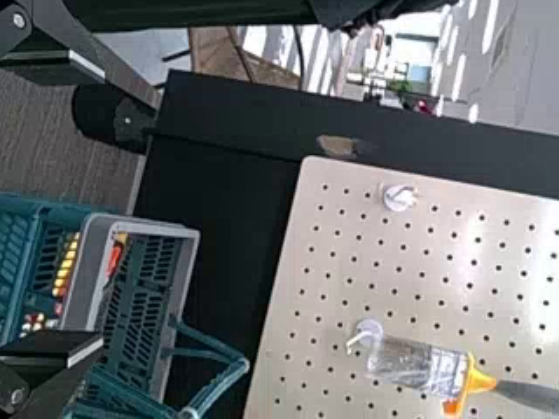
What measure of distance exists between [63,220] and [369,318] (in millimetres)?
369

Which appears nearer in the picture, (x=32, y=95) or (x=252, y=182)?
(x=32, y=95)

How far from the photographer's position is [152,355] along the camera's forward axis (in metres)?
0.52

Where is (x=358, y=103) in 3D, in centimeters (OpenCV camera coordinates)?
(12.2, -16.3, 57.8)

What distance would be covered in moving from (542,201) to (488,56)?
10.915ft

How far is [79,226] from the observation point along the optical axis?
353 millimetres

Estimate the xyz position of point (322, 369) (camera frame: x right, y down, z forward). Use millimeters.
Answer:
(55, 207, 489)

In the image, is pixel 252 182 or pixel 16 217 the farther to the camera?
pixel 252 182

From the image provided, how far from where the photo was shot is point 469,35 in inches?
128.95

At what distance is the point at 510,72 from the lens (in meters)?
3.04

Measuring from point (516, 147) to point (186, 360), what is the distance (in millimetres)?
574

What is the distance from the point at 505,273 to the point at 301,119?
352 mm

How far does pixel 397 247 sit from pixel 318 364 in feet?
0.60

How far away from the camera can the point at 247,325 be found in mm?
549

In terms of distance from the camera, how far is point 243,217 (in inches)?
22.48

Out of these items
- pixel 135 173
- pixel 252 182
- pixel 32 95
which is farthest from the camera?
pixel 135 173

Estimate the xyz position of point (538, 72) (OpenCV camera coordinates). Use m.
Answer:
(2.060, -1.093, 2.969)

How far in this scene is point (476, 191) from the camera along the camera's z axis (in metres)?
0.48

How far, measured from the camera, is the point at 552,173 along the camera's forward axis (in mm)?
520

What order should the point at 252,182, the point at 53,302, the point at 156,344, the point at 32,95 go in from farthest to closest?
the point at 252,182
the point at 156,344
the point at 32,95
the point at 53,302

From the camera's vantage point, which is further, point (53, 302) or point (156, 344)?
point (156, 344)

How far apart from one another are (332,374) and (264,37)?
89.37 inches

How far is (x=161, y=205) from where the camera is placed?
59.9 centimetres
